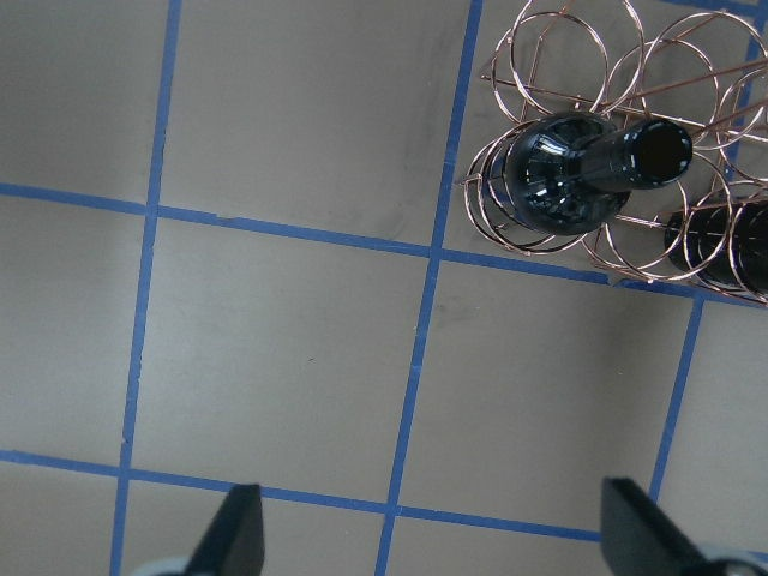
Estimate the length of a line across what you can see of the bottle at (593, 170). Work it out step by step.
True span ~ 6.4 cm
Edge pixels: (559, 114), (618, 210)
Span in the image = sqrt((618 - 559)**2 + (210 - 114)**2) = 113 px
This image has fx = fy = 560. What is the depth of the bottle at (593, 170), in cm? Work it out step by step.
Depth = focal length * true span / span in the image = 560 * 6.4 / 113 = 31.7 cm
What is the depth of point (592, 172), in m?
0.271
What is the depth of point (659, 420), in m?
0.501
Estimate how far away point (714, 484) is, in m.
0.509
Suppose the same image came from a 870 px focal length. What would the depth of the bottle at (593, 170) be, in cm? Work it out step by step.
Depth = focal length * true span / span in the image = 870 * 6.4 / 113 = 49.3 cm
